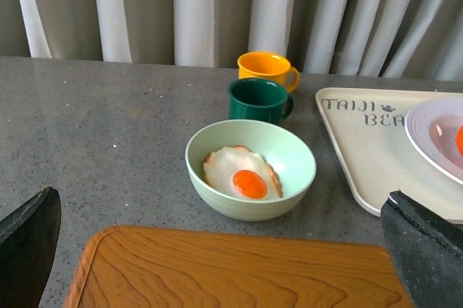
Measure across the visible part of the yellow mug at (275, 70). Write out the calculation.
Actual size ~ 9.7 cm
Opposite edges: (237, 60), (299, 77)
Size in the image = sqrt((299 - 237)**2 + (77 - 60)**2) = 64 px
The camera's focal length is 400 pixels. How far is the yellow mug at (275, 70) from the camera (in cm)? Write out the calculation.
Distance from the camera = focal length * actual size / size in the image = 400 * 9.7 / 64 = 60.6 cm
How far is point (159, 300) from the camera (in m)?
0.32
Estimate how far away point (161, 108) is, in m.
0.59
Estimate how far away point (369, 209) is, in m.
0.41
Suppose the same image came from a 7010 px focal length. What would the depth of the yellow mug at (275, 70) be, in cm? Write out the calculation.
Distance from the camera = focal length * actual size / size in the image = 7010 * 9.7 / 64 = 1062.5 cm
